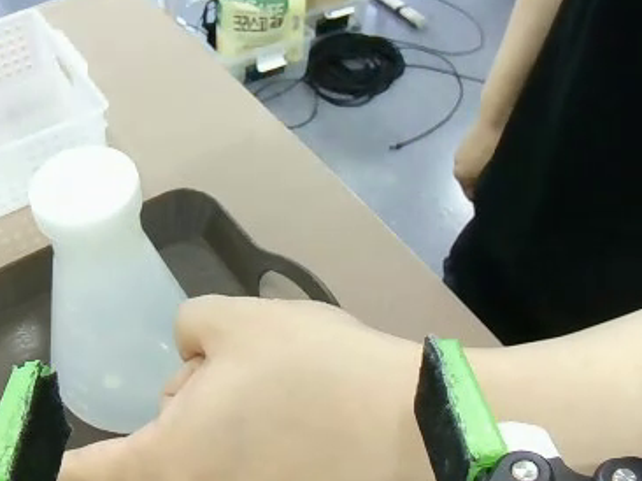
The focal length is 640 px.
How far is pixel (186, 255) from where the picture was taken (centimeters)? ~46.3 centimeters
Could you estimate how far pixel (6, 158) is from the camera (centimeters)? ~43.7 centimeters
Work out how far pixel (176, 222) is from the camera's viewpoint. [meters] ~0.468 meters
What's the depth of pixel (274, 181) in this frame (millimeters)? ~526 millimeters
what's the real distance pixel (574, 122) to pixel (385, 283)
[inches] ~7.1 inches
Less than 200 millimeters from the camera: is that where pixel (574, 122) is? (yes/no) No
